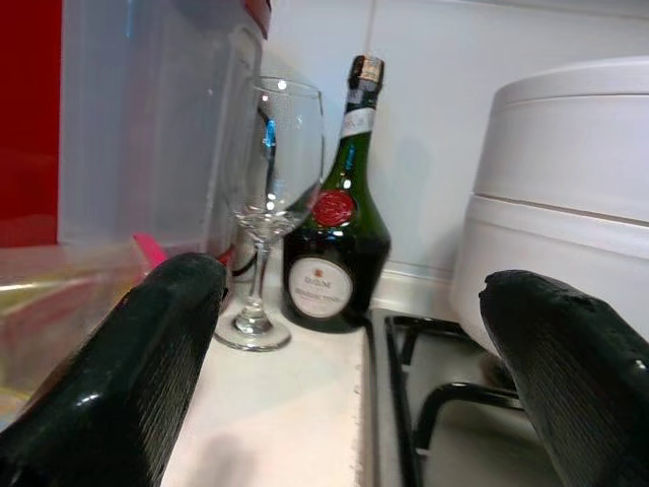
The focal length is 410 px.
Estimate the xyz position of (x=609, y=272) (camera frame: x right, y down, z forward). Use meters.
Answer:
(0.140, 0.016, 0.197)

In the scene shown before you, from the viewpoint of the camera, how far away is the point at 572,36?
42.5 cm

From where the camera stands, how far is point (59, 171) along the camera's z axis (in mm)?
249

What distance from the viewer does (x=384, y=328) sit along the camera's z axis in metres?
0.38

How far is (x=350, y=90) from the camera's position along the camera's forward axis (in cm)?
37.4

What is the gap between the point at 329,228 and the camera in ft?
1.18

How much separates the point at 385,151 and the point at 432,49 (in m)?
0.12

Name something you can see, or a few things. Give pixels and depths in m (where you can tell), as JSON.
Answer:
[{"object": "dark bottle", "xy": [335, 245], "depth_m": 0.356}, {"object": "wine glass", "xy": [269, 203]}]

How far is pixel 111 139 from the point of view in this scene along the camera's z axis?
24.9 cm

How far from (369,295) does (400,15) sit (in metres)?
0.30

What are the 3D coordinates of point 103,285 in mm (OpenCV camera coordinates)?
(-107, 22, 199)

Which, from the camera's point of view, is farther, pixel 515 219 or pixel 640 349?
pixel 515 219

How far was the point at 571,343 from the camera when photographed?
70 millimetres

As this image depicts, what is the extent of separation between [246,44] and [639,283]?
0.30 metres

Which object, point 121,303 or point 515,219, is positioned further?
point 515,219

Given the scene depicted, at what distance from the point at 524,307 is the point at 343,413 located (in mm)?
200

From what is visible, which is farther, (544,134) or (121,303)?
(544,134)

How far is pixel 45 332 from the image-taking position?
0.18 metres
